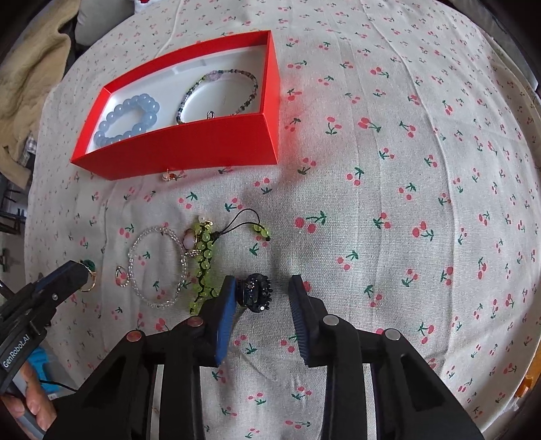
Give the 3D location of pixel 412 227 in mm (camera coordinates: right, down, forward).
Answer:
(98, -1, 113)

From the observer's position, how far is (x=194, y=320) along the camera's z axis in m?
0.076

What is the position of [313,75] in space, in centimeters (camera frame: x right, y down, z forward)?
(4.4, -13.6, 14.5)

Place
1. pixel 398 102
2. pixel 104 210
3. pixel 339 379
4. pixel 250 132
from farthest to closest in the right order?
pixel 104 210 → pixel 398 102 → pixel 250 132 → pixel 339 379

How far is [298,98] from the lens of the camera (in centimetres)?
14.5

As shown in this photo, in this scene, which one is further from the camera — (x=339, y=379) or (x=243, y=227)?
(x=243, y=227)

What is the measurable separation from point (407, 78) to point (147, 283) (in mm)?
303

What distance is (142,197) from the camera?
0.515 ft

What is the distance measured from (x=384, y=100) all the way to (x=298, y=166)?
0.102m

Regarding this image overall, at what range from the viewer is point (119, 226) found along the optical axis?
158 mm

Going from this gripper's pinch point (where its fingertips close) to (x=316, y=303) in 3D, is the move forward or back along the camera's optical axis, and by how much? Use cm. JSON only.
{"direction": "back", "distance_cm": 3.7}

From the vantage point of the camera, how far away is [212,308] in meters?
0.089

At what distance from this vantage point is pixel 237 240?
138mm

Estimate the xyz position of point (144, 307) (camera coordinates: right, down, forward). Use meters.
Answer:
(-0.099, 0.065, 0.142)

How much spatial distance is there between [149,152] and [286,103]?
4.43 inches

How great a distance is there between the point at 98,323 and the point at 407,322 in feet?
0.887

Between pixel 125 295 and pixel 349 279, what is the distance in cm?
18.1

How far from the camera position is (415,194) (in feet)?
0.379

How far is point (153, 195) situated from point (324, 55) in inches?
8.19

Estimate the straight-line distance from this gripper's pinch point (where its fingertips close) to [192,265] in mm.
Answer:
55

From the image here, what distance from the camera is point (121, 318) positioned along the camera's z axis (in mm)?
143

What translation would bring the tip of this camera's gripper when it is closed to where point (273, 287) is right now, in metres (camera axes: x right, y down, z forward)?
(0.005, 0.001, -0.002)

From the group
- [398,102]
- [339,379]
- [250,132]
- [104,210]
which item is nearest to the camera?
[339,379]

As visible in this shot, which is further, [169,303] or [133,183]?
[133,183]

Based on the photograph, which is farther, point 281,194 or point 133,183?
point 133,183

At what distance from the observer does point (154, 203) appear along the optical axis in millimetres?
153

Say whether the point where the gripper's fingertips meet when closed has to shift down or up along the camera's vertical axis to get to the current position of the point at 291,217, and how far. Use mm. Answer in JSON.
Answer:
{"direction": "up", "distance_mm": 44}
